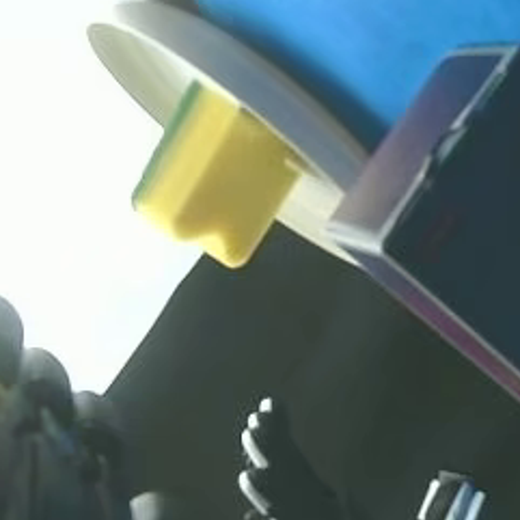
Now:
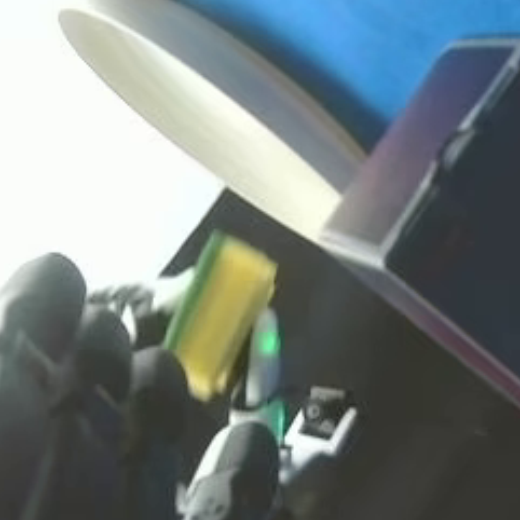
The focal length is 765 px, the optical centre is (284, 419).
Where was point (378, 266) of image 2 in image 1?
[376, 251]
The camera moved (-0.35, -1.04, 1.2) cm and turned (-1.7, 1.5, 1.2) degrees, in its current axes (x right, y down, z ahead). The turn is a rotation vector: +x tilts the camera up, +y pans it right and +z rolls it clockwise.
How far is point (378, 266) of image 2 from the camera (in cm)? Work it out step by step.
Same point in image 1: (376, 251)
Lens distortion: small
With the camera's turn undone = (376, 251) rotated by (1.7, -1.5, -1.2) degrees = (353, 226)
Disparity in y = 226 - 266 = -40 px
Pixels from centre = 226 - 419 = -193 px
Depth = (focal length * move down - pixels from centre * move ahead) / disparity = (765 * (-1.04) - (-193) * 1.2) / (-40) = (-795.6 - (-231.6)) / (-40) = -564 / (-40) = 14.1 cm
